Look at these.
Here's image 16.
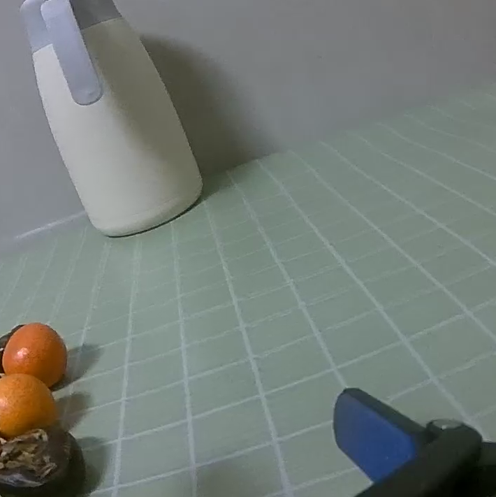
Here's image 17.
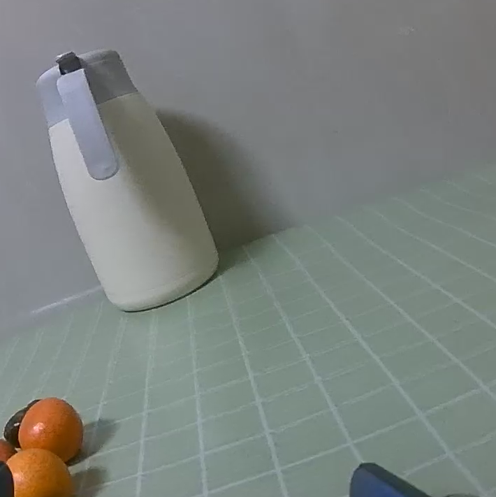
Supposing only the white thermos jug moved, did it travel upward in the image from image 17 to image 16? Yes.
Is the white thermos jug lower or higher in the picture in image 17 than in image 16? Lower.
